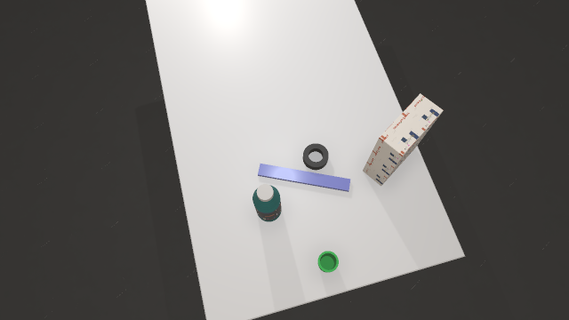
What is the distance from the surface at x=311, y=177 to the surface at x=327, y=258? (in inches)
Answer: 6.8
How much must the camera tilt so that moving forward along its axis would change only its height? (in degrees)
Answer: 21
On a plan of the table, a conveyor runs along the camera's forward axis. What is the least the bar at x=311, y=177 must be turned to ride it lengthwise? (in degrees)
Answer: 76
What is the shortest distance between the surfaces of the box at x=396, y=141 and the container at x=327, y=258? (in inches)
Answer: 7.2
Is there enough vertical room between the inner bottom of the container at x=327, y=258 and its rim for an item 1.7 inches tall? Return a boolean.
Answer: False
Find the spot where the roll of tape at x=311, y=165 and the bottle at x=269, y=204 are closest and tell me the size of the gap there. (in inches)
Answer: 3.9
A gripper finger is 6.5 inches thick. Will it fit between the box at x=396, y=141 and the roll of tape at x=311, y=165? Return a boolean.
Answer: False
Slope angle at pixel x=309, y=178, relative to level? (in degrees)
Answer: 1
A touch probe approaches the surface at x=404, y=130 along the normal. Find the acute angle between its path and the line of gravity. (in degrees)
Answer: 0
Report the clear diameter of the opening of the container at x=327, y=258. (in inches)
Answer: 1.3
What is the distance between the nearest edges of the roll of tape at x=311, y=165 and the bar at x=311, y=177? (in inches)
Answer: 0.4
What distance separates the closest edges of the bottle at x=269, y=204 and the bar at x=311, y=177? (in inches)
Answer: 1.7
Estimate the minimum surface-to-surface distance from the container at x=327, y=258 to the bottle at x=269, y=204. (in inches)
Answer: 4.6
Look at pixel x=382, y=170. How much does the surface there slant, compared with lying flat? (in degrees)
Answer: 90
